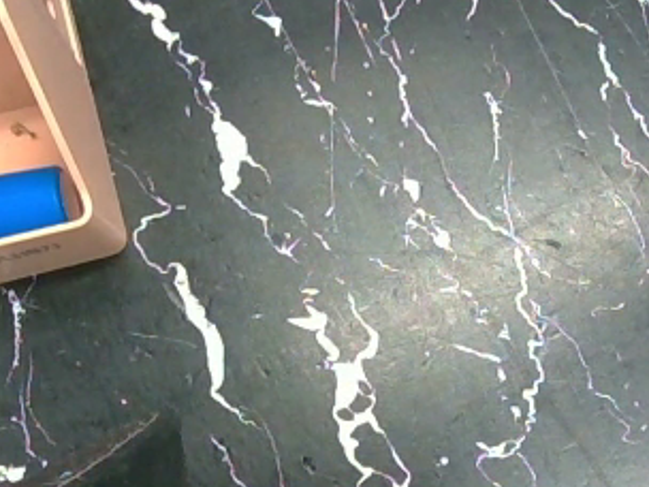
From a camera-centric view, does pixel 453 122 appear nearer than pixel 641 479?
No

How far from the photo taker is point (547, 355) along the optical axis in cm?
30.1

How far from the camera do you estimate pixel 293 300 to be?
31.0 cm

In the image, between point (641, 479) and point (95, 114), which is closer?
point (641, 479)

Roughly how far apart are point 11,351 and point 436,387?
15.1 centimetres

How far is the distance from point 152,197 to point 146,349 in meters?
0.056

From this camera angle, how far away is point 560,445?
0.962 ft

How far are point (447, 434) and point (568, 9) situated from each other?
0.173m

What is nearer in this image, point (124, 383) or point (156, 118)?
point (124, 383)

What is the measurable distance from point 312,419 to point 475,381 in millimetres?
60

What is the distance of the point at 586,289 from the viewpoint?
0.306 m

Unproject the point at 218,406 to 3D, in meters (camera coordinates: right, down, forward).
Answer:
(-0.037, 0.059, 0.302)

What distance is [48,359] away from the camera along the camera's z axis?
1.013 ft

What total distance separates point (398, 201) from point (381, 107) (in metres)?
0.037

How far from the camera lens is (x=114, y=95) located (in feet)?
1.082

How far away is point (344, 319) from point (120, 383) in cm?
8.3

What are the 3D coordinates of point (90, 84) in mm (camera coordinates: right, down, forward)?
(-85, -58, 331)

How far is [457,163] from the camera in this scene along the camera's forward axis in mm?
319

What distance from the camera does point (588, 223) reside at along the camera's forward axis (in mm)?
311

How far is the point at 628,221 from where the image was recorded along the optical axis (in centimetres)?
31.1

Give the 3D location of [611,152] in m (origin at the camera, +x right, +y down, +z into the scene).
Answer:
(0.111, -0.035, 0.317)
